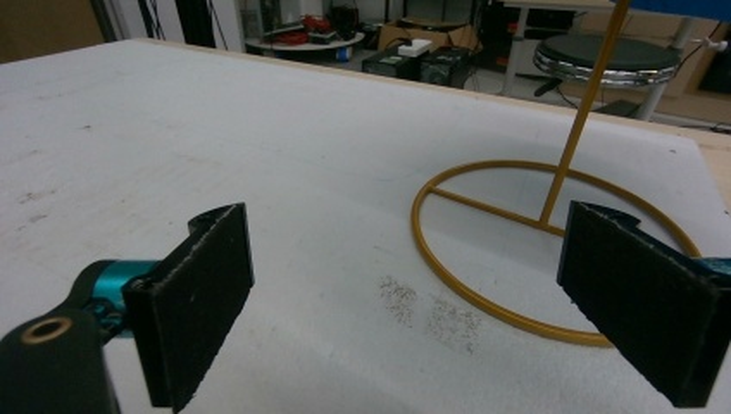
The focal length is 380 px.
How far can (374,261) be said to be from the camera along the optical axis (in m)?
0.203

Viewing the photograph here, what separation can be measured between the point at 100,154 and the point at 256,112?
13.7 cm

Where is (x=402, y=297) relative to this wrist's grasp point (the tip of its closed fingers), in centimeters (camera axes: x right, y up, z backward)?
(0.9, -3.8, -7.1)

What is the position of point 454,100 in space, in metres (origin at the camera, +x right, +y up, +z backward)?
(0.096, 0.113, -0.402)

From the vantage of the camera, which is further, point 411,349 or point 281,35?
point 281,35

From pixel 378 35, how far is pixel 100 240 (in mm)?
2771

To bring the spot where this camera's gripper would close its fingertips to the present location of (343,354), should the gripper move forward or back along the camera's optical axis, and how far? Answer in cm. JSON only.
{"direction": "forward", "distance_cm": 4.6}

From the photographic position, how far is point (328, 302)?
0.180 metres

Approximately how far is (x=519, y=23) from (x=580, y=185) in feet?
5.122

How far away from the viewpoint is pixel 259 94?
41.5 centimetres

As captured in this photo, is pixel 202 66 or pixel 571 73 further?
pixel 571 73

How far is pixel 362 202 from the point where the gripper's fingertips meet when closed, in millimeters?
135

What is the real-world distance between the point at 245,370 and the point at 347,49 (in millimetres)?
2660

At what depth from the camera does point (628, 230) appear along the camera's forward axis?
0.078 m

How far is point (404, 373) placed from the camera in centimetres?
15.1

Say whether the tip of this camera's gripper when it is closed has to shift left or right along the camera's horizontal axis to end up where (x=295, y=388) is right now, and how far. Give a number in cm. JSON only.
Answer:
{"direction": "left", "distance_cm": 3.6}

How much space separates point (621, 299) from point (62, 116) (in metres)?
0.462

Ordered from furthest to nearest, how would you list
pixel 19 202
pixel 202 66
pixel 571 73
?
pixel 571 73 → pixel 202 66 → pixel 19 202

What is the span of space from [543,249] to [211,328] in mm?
191

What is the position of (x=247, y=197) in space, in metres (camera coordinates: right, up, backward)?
(-0.079, 0.006, -0.251)

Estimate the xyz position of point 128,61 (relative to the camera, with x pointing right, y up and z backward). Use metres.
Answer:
(-0.333, 0.205, -0.524)

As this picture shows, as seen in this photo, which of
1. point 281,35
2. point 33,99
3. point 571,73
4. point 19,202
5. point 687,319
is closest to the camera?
point 687,319

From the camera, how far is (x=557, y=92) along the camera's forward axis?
7.499 ft

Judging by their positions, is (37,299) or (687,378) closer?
(687,378)

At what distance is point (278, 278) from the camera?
0.193m

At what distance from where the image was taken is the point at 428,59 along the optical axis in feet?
5.543

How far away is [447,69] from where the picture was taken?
1655 mm
